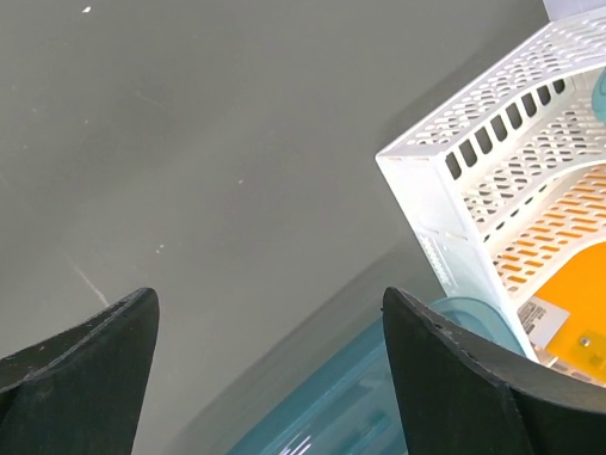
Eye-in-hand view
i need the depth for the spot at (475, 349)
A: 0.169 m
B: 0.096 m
B
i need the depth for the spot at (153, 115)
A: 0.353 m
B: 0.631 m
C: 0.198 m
A
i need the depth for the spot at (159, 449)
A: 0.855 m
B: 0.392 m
B
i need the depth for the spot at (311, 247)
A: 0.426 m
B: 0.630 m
A
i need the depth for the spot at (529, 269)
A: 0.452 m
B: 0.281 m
A
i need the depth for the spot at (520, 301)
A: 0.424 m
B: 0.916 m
A
